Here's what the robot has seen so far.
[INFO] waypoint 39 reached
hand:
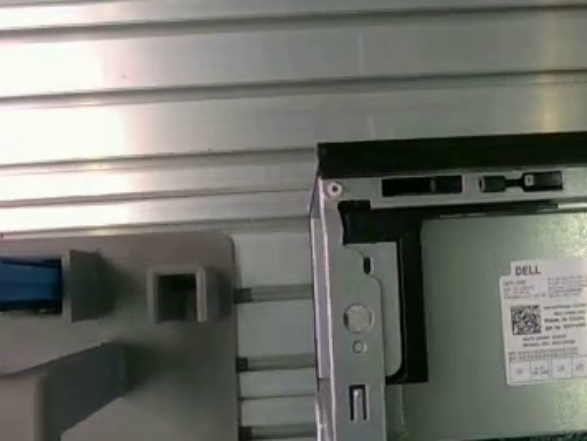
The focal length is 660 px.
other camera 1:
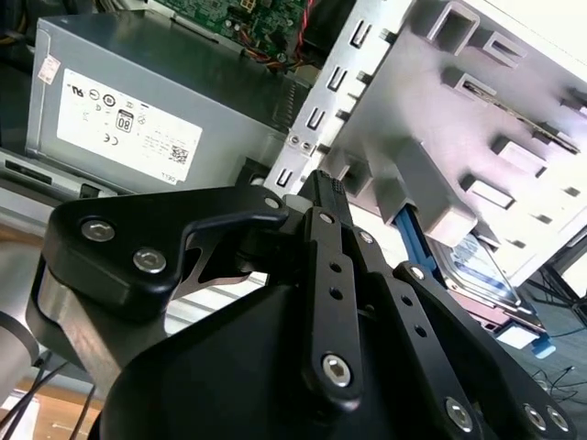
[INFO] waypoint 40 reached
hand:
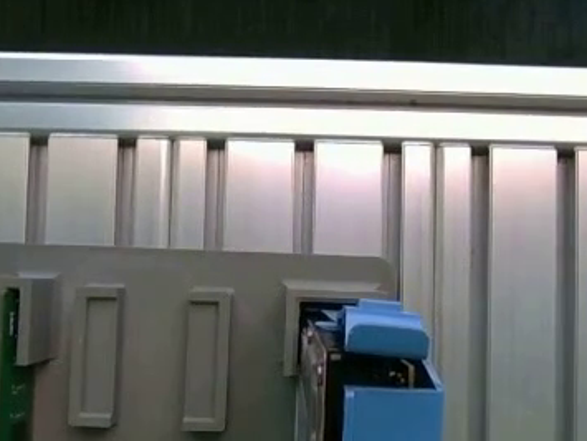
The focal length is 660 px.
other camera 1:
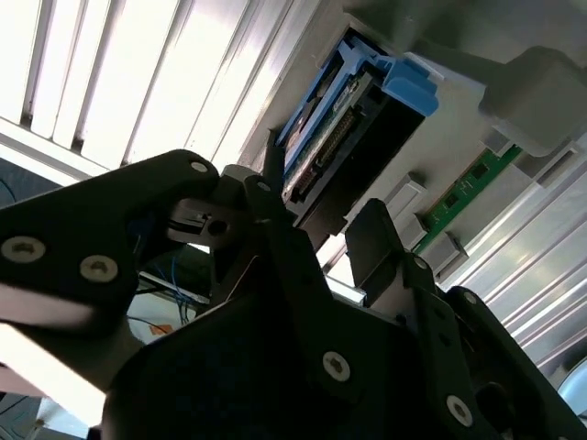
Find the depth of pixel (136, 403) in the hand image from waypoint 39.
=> ~36.8cm
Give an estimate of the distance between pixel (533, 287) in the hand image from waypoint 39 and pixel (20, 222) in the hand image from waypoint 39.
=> ~29.1cm
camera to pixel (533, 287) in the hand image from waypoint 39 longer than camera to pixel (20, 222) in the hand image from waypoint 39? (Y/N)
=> N
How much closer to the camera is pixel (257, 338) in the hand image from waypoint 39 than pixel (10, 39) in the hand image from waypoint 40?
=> 77.0cm
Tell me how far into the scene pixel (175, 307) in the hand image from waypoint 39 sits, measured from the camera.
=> ~35.7cm
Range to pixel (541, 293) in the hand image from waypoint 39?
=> ~22.0cm
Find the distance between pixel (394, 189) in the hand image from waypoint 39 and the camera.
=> ~21.4cm
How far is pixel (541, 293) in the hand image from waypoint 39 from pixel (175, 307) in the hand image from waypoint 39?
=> ~20.3cm
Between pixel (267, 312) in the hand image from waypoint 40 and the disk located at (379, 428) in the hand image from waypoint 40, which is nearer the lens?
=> the disk located at (379, 428) in the hand image from waypoint 40
